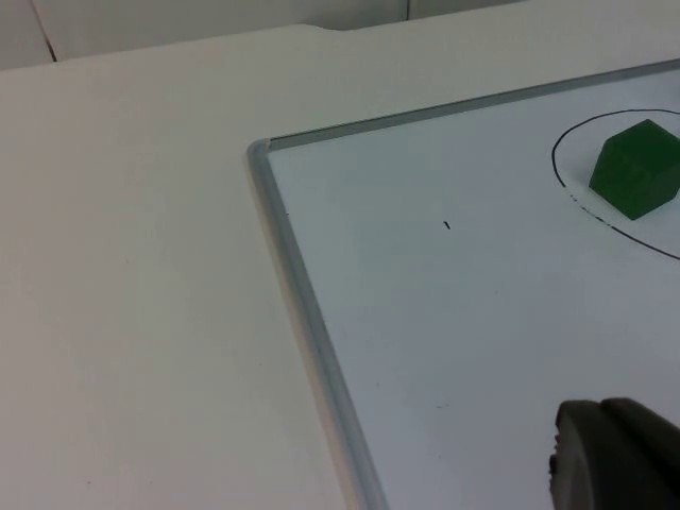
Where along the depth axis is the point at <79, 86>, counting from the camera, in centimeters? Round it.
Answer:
66
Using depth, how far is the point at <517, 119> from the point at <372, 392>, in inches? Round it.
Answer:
13
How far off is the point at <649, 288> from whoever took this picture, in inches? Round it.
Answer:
19
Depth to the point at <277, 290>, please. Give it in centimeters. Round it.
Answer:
49
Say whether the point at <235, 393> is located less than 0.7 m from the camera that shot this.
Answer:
Yes.
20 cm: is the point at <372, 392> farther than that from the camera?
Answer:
Yes.
